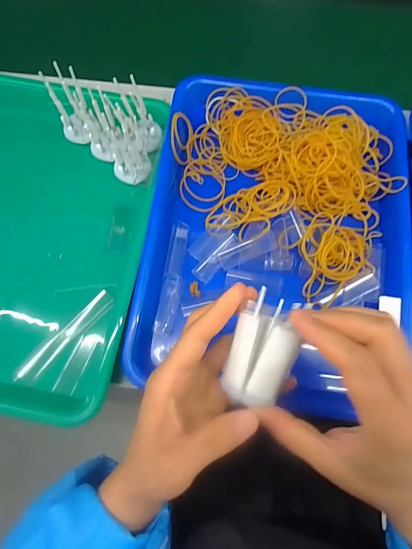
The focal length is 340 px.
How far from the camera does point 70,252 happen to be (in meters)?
0.490

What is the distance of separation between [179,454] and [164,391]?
0.122 ft

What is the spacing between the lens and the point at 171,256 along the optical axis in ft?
1.123

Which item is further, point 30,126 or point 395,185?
point 30,126

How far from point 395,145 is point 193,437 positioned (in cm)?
35.5

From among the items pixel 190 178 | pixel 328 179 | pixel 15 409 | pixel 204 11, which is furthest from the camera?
pixel 204 11

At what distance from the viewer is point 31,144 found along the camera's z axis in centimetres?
44.0

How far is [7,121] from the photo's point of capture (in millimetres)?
412

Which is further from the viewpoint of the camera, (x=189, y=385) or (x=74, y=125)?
(x=74, y=125)

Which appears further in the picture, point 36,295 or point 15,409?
point 36,295

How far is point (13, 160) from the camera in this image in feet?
1.404

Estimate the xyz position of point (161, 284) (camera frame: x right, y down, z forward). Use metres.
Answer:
(-0.043, 0.010, 0.331)

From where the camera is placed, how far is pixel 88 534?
0.741 ft

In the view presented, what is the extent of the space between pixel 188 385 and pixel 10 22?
1.375m

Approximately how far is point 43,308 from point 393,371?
42.6cm

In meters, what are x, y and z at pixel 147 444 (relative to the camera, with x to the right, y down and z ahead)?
(-0.036, 0.105, 0.211)

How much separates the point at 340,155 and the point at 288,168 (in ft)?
0.167

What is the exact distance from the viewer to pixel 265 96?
380 mm

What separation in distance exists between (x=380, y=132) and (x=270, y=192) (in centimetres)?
15.1

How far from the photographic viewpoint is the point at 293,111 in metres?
0.385

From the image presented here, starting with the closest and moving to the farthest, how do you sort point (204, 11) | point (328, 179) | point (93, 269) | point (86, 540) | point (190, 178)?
point (86, 540) → point (328, 179) → point (190, 178) → point (93, 269) → point (204, 11)

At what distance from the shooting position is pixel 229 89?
1.235 ft

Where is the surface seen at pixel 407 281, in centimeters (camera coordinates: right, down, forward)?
(18.5, 0.6, 31.5)
